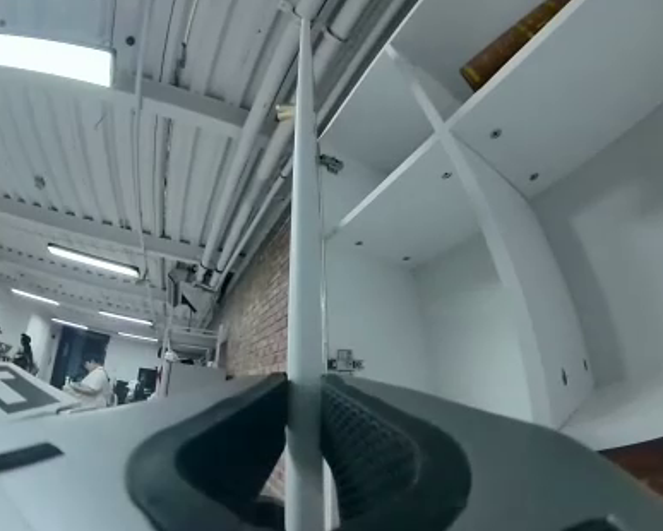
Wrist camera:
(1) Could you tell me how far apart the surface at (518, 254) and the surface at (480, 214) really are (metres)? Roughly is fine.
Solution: 0.05
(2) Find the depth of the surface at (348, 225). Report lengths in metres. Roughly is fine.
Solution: 0.43
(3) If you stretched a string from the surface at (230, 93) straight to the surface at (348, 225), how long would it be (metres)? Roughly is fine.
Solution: 1.52
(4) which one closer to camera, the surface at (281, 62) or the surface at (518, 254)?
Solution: surface at (518, 254)
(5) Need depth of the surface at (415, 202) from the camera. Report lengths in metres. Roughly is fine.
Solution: 0.39
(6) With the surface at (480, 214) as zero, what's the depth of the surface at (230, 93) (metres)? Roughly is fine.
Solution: 1.14
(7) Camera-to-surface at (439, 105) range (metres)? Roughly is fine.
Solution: 0.32
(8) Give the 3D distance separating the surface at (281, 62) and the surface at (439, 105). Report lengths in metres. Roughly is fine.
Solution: 0.95
